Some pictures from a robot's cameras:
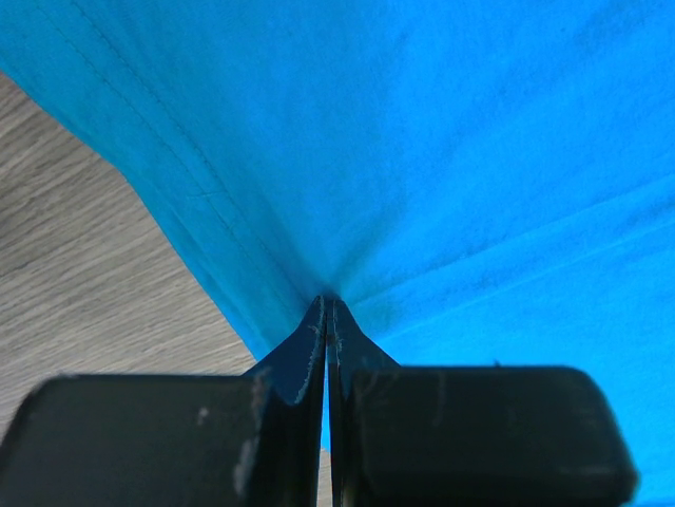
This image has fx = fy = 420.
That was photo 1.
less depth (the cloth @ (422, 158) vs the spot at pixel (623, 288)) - The cloth @ (422, 158)
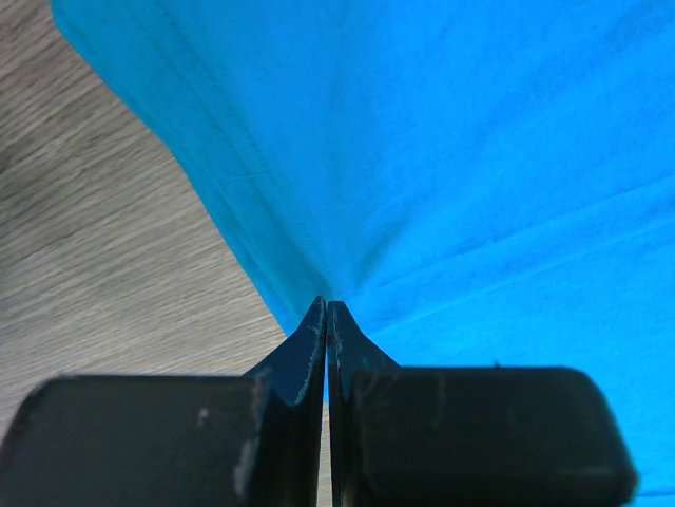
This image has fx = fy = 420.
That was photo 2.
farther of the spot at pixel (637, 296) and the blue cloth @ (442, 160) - The spot at pixel (637, 296)
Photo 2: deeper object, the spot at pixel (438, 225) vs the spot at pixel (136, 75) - The spot at pixel (438, 225)
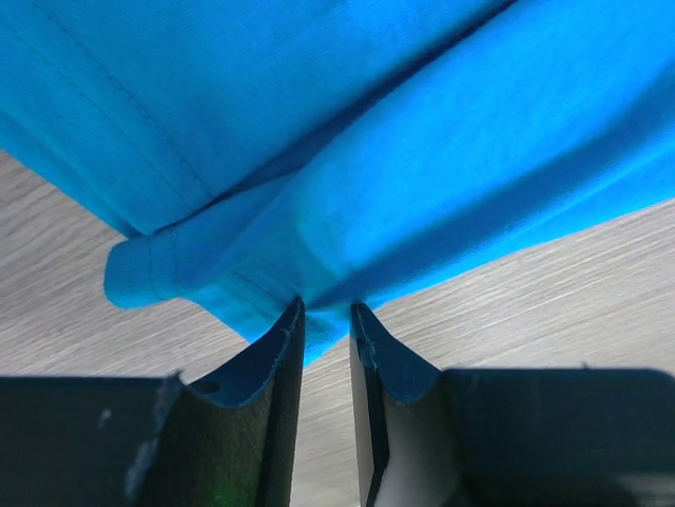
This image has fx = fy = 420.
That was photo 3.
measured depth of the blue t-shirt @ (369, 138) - 11 centimeters
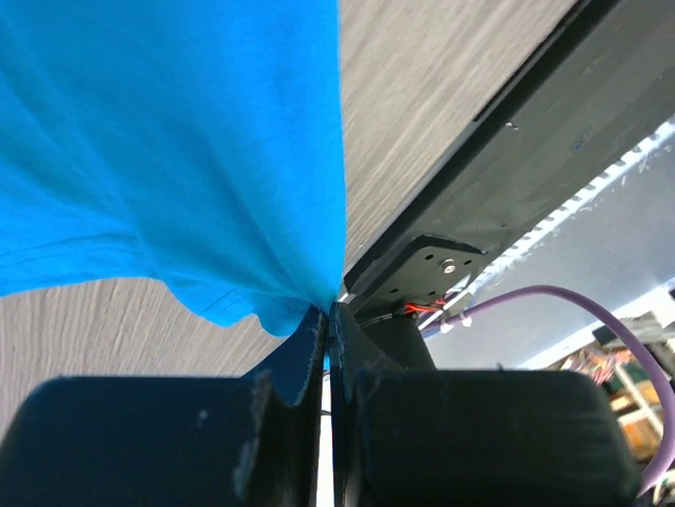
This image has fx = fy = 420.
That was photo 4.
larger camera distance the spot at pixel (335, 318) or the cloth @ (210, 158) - The cloth @ (210, 158)
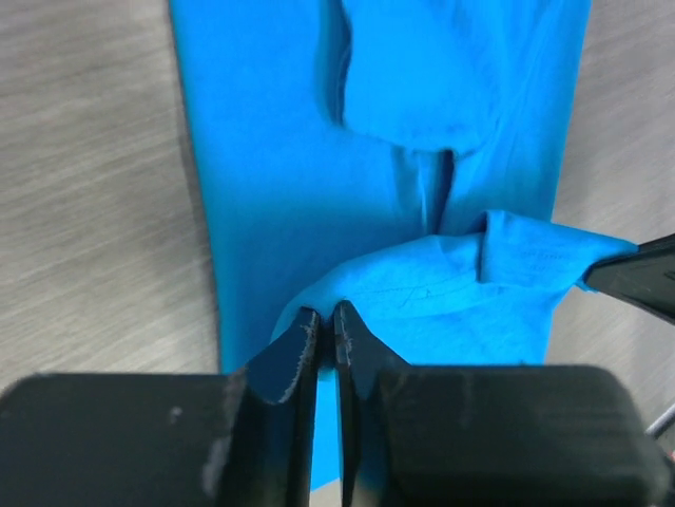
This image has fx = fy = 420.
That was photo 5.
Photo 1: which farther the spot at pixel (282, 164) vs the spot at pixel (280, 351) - The spot at pixel (282, 164)
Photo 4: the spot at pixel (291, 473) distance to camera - 5 centimeters
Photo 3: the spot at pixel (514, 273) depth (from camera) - 16 centimeters
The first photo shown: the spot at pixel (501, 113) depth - 12 centimeters
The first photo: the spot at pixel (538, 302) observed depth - 15 centimeters
